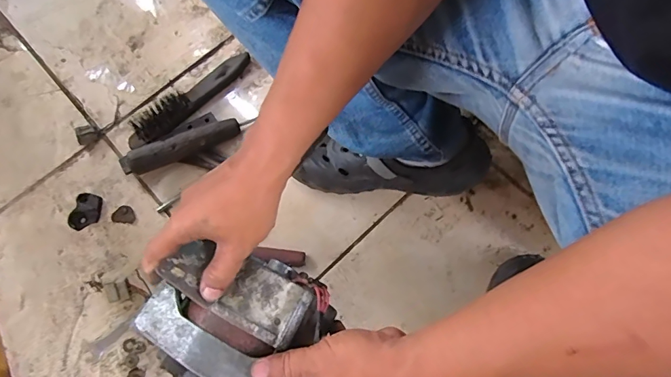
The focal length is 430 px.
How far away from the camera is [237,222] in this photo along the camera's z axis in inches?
12.79

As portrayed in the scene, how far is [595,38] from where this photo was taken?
29.6 centimetres

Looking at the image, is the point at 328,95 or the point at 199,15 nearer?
the point at 328,95

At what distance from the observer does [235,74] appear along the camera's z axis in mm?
698

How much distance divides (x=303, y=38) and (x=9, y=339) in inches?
22.87

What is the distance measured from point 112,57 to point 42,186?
0.247 metres

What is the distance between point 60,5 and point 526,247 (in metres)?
0.886

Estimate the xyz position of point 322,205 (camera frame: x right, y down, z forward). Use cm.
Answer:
(-2.0, 2.4, 62.7)

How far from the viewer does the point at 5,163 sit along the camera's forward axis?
645 millimetres

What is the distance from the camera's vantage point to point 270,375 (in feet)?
1.077

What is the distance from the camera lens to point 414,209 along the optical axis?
629mm

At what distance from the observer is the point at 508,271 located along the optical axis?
571mm

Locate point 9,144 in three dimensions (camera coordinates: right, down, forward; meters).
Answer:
(-0.514, -0.069, 0.653)

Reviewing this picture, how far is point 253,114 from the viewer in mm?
689

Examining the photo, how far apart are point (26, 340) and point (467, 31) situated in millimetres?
652

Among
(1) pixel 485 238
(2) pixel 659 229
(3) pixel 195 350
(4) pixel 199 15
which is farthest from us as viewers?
(4) pixel 199 15

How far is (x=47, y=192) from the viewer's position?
63.4 cm

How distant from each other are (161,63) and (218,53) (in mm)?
98

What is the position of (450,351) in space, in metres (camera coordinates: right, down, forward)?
(0.074, 0.105, 0.277)

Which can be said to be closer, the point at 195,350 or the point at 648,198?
the point at 648,198

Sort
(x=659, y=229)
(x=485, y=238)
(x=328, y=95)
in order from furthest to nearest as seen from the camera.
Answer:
(x=485, y=238) → (x=328, y=95) → (x=659, y=229)

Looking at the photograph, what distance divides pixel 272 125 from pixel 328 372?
7.33 inches

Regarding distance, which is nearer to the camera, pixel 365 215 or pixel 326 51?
pixel 326 51
